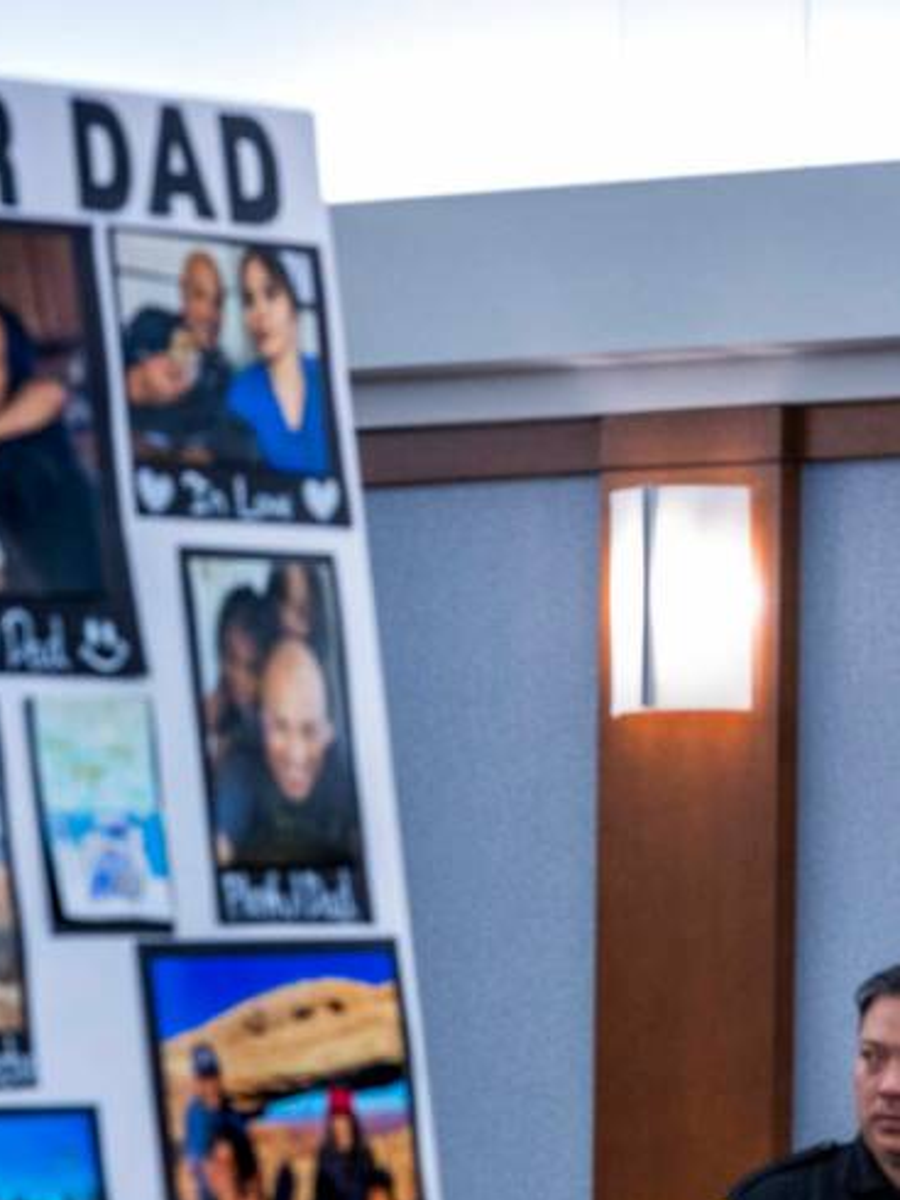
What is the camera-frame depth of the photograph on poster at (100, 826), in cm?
394.0
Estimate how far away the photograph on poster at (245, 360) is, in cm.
401.9
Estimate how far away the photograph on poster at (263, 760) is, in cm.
399.2
